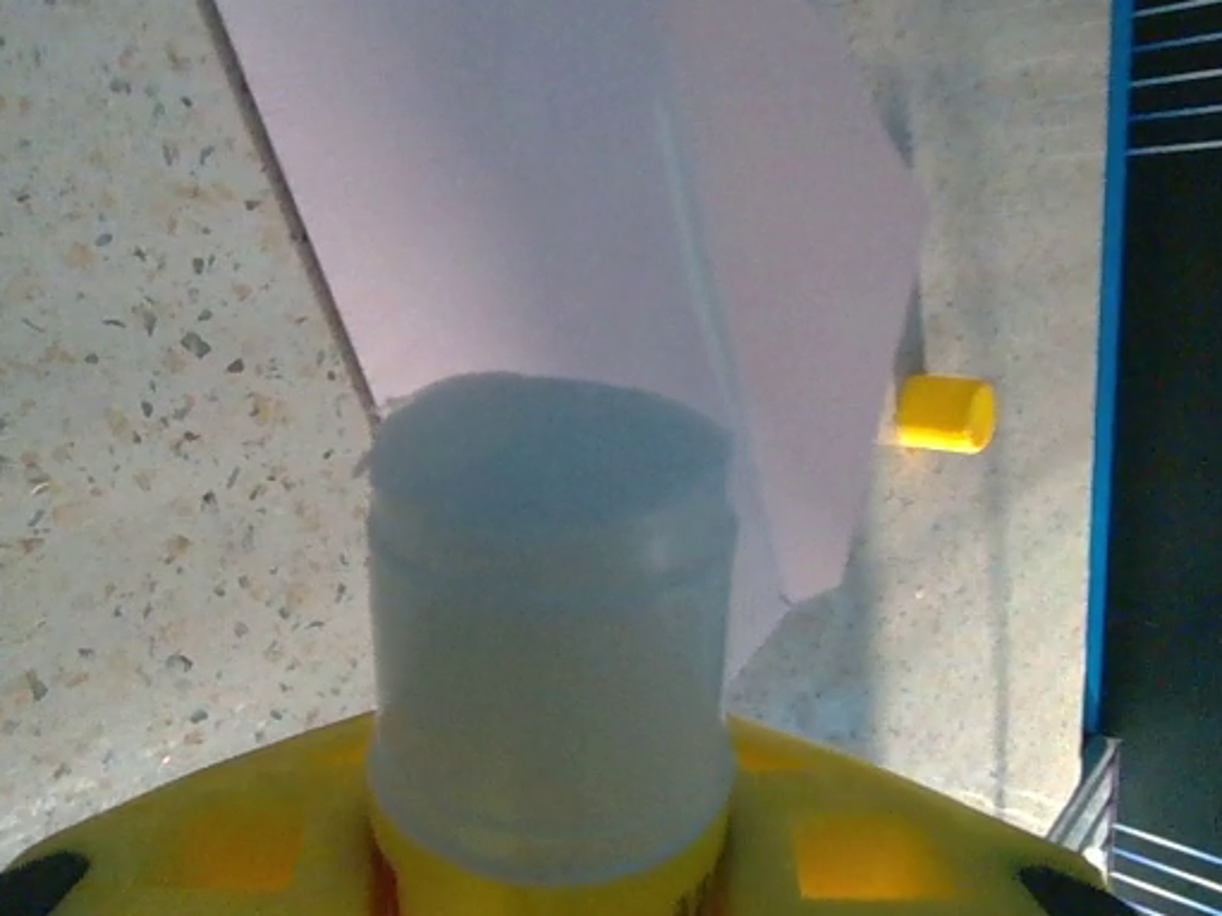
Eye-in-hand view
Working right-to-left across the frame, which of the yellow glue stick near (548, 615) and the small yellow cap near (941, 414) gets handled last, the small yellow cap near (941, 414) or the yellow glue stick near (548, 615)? the yellow glue stick
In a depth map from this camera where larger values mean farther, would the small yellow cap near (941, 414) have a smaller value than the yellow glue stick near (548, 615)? no
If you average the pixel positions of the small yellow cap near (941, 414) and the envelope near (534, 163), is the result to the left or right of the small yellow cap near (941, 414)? left
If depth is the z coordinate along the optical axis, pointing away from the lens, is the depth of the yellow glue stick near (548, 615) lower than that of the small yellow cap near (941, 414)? yes
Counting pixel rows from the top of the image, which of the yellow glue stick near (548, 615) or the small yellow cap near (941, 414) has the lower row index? the small yellow cap
